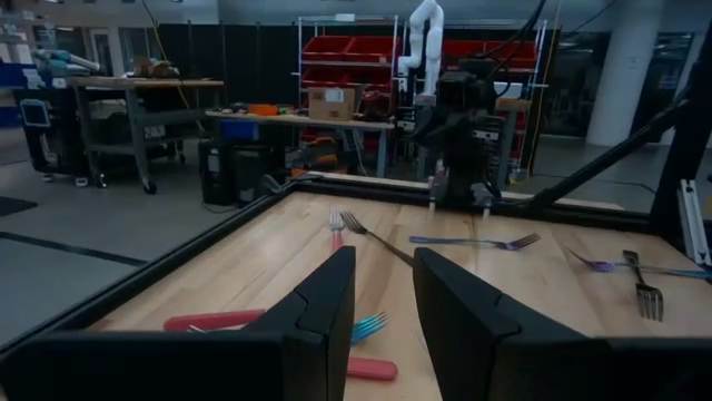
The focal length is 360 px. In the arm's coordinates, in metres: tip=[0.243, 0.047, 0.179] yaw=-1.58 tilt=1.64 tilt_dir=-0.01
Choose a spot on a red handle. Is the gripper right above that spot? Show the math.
Red handle: pixel (367, 368)
Where the gripper would land: below the picture
Gap right in the picture ≈ 0.008 m
Gap up in the picture ≈ 0.166 m
Picture right, in the arm's axes = (cos(yaw), sin(yaw)) = (cos(-1.58), sin(-1.58)) = (-0.009, -1.000)
Picture up, in the arm's axes = (-sin(yaw), cos(yaw)) = (1.000, -0.009)
Move = gap right × picture right + gap up × picture up = 0.008 × (-0.009, -1.000) + 0.166 × (1.000, -0.009) = (0.166, -0.009) m
Goal = tip + move = (0.243, 0.047) + (0.166, -0.009) = (0.409, 0.038) m
Distance to move = √(0.166² + (-0.009)²) = 0.166 m
Lined up (within 0.02 m)? 0.166 ≥ 0.02, so no
